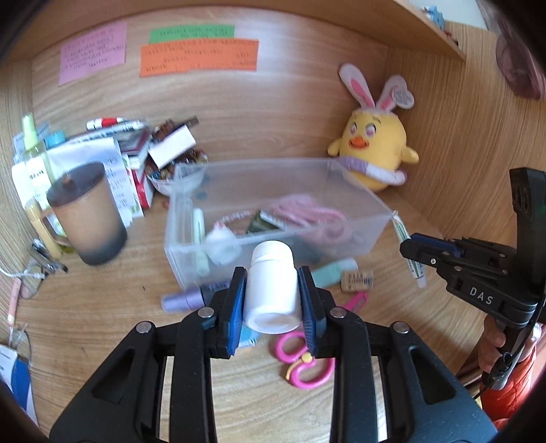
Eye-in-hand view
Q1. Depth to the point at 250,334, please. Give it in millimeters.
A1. 165mm

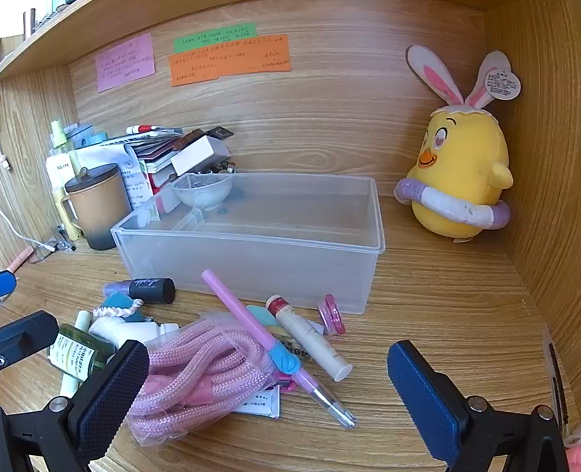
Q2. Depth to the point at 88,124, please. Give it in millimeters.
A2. 443mm

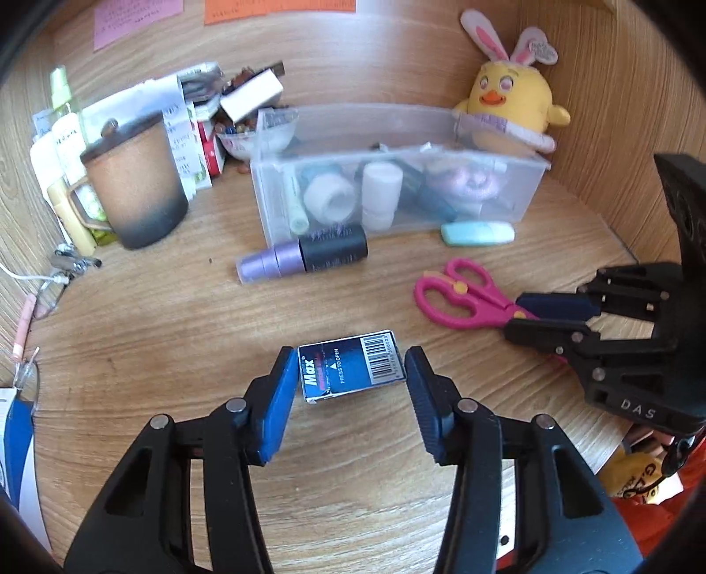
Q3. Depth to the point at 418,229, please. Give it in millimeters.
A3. 215mm

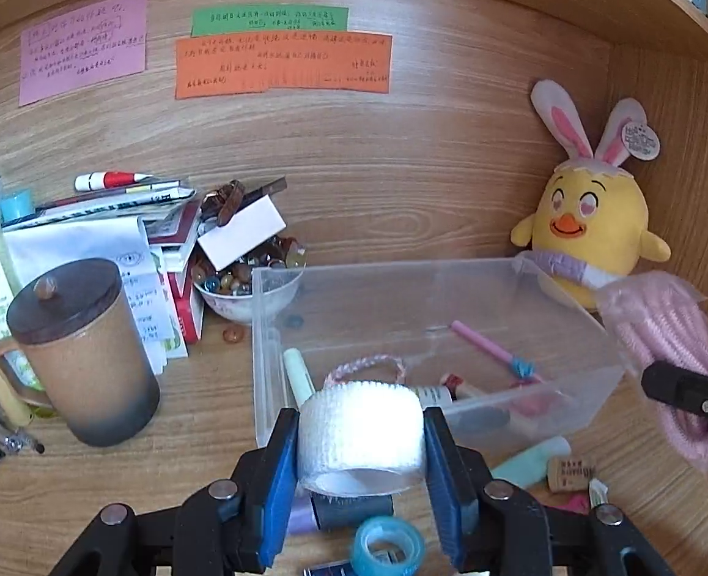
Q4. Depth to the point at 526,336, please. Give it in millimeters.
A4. 344mm

